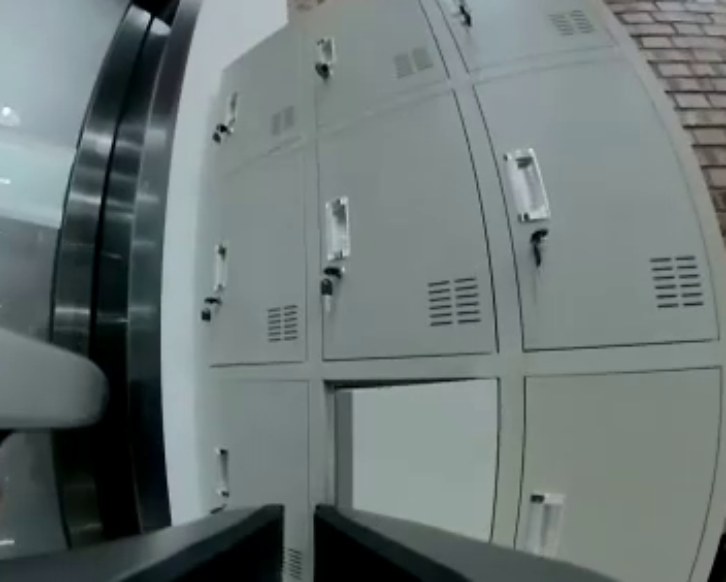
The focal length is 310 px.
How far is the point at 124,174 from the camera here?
60.4cm

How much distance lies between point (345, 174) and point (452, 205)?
196 millimetres

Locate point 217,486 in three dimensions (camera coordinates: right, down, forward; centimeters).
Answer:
(-29.9, 40.5, 52.1)

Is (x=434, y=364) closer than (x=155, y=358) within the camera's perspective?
Yes

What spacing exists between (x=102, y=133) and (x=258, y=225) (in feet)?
1.976

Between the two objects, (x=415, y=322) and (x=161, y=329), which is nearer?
(x=415, y=322)

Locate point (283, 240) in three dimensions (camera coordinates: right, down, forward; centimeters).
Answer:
(-14.5, -9.7, 57.2)

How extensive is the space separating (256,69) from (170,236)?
1.676 ft

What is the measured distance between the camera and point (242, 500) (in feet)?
1.602

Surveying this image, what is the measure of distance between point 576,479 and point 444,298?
284 millimetres

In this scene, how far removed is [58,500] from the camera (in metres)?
0.378

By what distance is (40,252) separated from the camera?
494mm

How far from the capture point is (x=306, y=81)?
0.643 m

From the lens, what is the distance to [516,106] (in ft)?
1.441

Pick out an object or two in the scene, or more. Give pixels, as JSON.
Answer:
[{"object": "ajar door", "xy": [423, 455]}]

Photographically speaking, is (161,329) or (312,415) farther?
(161,329)

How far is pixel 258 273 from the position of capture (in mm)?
583

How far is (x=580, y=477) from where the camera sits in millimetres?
302
